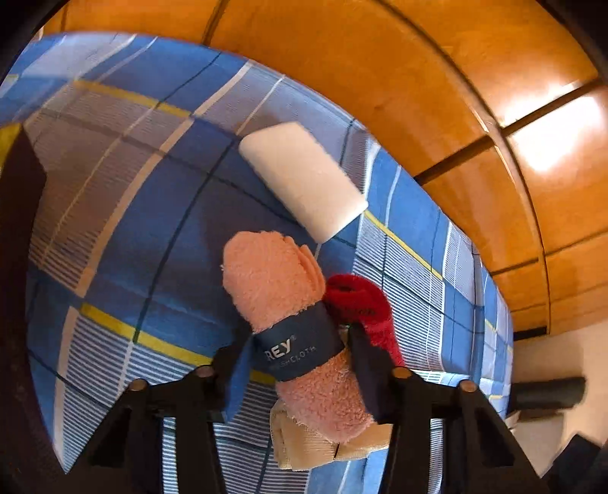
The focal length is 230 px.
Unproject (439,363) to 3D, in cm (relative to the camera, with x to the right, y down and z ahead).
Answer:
(16.7, 11.9, 23.1)

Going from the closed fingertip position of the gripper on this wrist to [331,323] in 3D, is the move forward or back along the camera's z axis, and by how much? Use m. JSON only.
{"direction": "back", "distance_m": 0.021}

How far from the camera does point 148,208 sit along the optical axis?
0.113 m

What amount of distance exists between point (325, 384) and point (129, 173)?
164mm

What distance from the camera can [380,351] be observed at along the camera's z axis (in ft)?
0.295

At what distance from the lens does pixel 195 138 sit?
0.139 meters

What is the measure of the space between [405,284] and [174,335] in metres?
0.205

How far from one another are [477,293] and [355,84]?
1.270 ft

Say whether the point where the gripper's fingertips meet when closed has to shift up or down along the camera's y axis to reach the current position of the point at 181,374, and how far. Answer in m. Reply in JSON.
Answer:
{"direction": "down", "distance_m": 0.023}

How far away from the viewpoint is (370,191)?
0.213 m

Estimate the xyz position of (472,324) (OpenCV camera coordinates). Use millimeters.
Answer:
(289, 101, 311)

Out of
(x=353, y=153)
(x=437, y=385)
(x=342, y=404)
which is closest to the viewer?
(x=437, y=385)

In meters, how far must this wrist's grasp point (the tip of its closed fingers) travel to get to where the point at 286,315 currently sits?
0.033

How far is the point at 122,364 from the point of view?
0.281 feet

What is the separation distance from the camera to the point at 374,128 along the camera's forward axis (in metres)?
0.265

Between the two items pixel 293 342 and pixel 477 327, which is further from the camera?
pixel 477 327

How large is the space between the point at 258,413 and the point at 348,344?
0.071 m

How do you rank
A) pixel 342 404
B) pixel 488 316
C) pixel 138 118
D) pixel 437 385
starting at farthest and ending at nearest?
pixel 488 316, pixel 138 118, pixel 342 404, pixel 437 385

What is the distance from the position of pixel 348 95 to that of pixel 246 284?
0.267 metres

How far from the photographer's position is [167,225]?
11.7 cm

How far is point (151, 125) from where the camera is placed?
12.2 cm

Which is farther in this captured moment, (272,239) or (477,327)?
(477,327)

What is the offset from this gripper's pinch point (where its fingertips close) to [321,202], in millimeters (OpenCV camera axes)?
(13, -78, 25)

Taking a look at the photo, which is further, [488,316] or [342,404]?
[488,316]

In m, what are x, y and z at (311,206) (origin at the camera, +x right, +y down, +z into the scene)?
(0.006, -0.039, 0.152)

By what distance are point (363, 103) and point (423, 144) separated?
10.2 centimetres

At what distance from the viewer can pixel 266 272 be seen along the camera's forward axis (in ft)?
0.356
